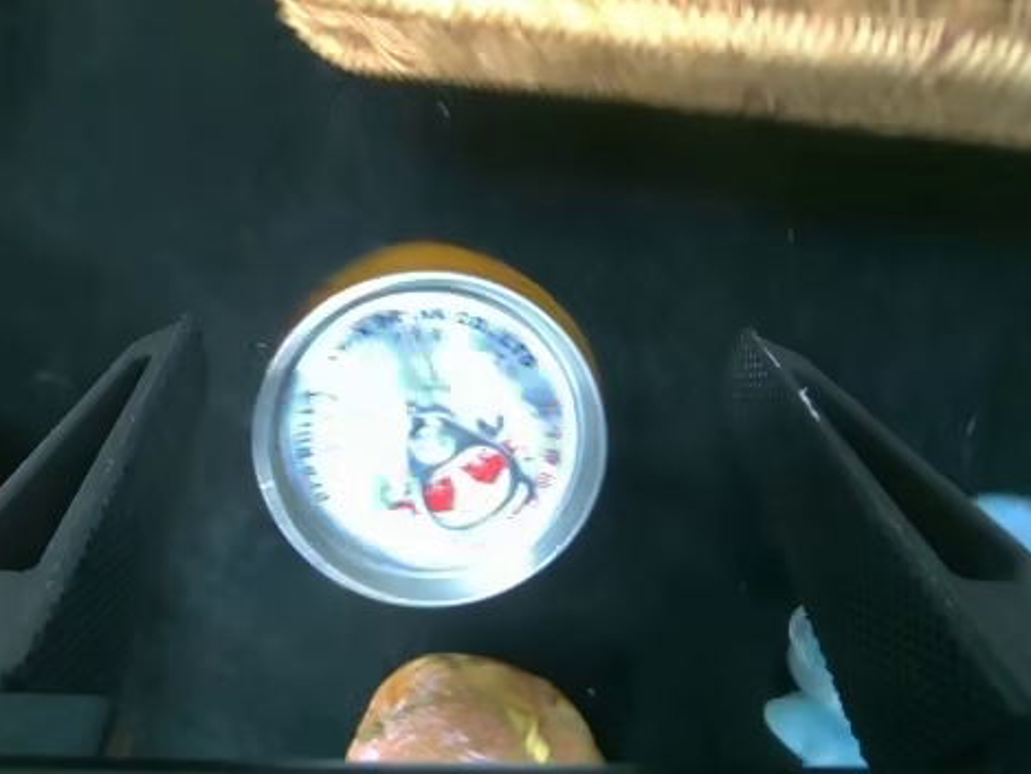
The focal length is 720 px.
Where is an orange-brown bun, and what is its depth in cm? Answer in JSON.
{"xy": [460, 720], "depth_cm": 20.0}
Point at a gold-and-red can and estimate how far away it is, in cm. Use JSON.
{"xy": [431, 434], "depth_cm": 12.8}
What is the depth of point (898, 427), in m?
0.203
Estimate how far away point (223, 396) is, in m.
0.216
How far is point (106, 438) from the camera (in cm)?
9.7
